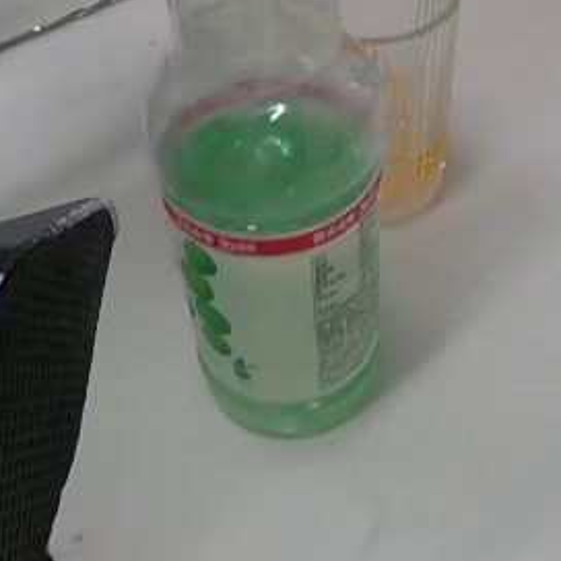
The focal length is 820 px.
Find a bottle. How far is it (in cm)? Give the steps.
Location: (265, 114)
Edge pixels: (152, 105), (379, 97)
Size in the image = sqrt((379 - 152)^2 + (105 - 97)^2) = 227 px
Actual size: about 5.6 cm
Distance = focal length * actual size / size in the image = 820 * 5.6 / 227 = 20.2 cm
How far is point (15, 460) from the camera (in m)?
0.070
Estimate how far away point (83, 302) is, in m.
0.090
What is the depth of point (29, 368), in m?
0.074
